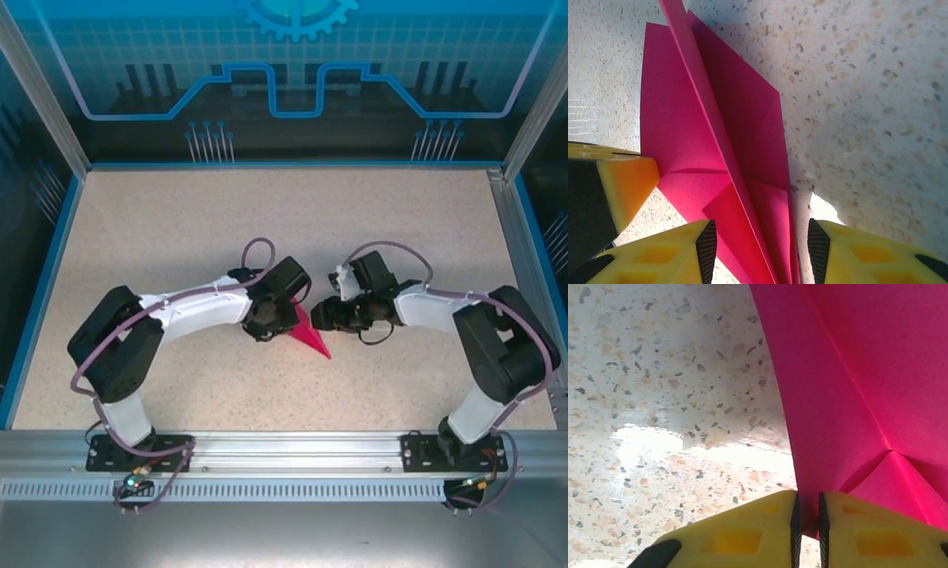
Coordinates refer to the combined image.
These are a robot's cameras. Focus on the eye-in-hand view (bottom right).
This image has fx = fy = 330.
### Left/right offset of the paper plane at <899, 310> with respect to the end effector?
2.9 cm to the right

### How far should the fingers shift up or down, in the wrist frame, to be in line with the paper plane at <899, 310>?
4.6 cm up

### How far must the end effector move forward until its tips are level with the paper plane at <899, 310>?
4.1 cm

